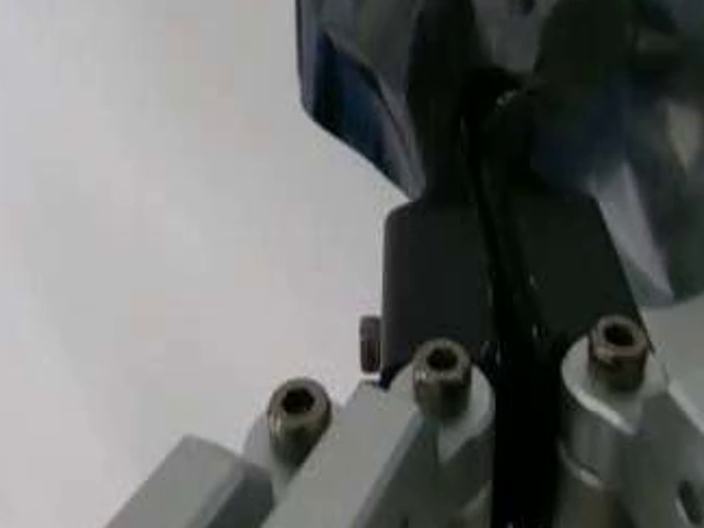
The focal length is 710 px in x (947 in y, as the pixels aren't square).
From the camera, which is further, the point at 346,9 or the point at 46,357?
the point at 46,357

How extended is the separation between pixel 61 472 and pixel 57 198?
0.824ft

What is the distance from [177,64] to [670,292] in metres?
0.183

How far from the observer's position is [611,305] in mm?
102

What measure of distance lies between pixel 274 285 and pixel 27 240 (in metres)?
0.208

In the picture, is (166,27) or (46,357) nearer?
(166,27)

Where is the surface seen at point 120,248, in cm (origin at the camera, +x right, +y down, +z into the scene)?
(-11.0, -0.6, 34.9)

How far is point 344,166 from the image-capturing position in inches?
8.88

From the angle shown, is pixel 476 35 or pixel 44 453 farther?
pixel 44 453

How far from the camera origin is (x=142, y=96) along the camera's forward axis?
28.2 cm

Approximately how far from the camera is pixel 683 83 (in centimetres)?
13.2

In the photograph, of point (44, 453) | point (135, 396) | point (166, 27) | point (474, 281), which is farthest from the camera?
point (44, 453)

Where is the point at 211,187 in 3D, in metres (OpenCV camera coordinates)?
(-0.054, -0.023, 0.279)

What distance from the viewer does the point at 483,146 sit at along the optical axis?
0.129 metres

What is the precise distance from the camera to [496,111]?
0.127 metres

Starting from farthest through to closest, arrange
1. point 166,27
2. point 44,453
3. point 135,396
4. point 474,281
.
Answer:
point 44,453 → point 135,396 → point 166,27 → point 474,281

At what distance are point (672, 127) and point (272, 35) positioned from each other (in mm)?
128

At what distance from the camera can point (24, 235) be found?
417 mm

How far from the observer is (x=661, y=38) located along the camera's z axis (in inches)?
5.18

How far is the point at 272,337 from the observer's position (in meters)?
0.296

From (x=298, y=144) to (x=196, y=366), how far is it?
14.2 cm

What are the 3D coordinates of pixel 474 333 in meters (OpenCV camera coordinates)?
(0.018, 0.007, 0.100)

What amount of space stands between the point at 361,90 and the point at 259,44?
0.308 ft
